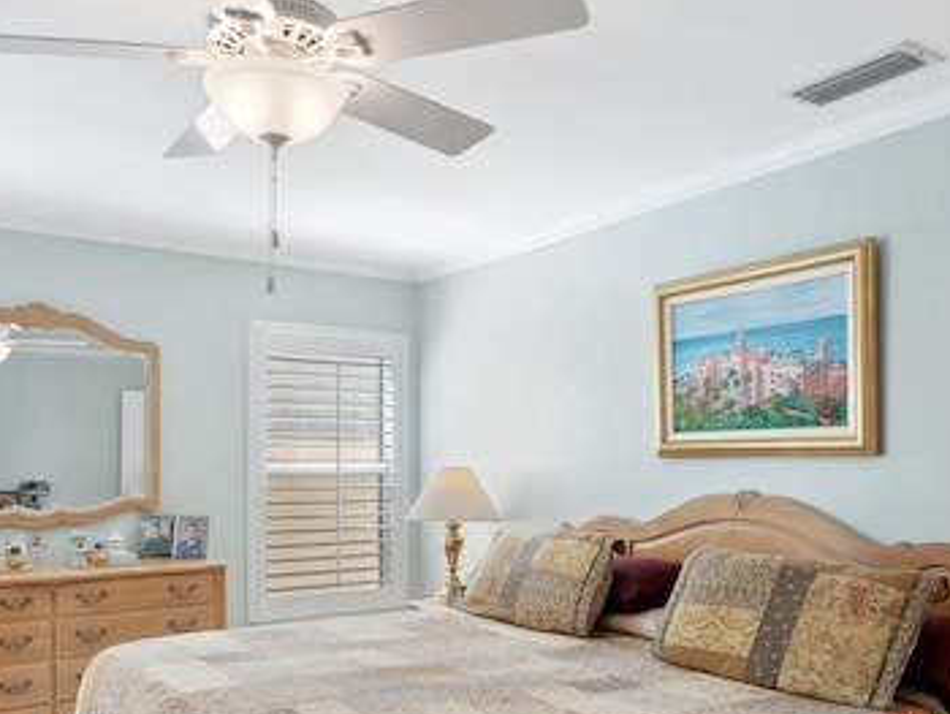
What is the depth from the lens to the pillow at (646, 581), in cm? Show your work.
Edges: (603, 613), (680, 562)
True span across the line of sight ≈ 34.9 cm
Span in the image = sqrt((680 - 603)^2 + (613 - 562)^2) = 92 px
Focal length ≈ 900 px
Distance = focal length * true span / span in the image = 900 * 34.9 / 92 = 341.4 cm
